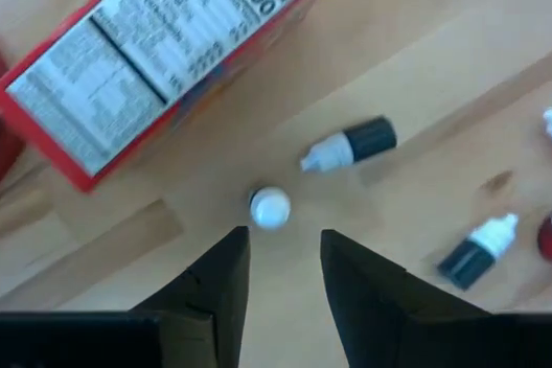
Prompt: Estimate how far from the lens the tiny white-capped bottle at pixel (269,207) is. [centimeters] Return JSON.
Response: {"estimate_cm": 15.4}

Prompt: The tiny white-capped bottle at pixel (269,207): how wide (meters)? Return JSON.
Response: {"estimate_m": 0.019}

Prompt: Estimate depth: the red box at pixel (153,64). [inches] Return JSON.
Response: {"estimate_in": 4.0}

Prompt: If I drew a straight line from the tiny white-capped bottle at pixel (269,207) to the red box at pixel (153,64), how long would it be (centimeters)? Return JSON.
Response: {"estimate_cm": 7.9}

